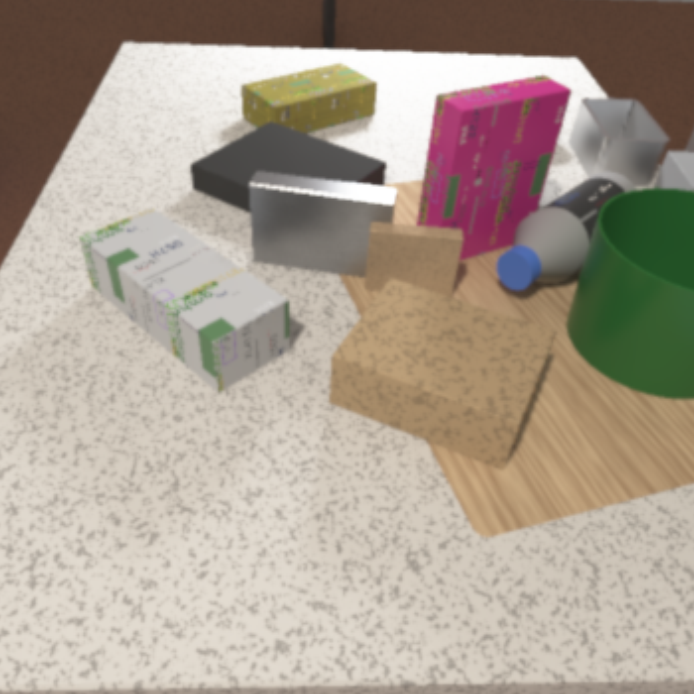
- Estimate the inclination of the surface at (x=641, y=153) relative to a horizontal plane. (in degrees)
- around 90°
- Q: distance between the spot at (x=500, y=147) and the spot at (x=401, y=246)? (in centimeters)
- around 10.2 cm
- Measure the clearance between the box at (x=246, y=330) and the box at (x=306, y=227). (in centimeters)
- around 5.0 cm
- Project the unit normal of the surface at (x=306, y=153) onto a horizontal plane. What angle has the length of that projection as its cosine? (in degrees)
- around 90°
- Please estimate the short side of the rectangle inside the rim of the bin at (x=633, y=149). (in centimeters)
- around 5.2 cm
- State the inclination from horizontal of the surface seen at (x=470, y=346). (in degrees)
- around 0°
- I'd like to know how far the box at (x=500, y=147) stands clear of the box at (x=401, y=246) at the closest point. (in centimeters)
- around 2.3 cm
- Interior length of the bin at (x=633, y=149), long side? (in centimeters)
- around 8.8 cm
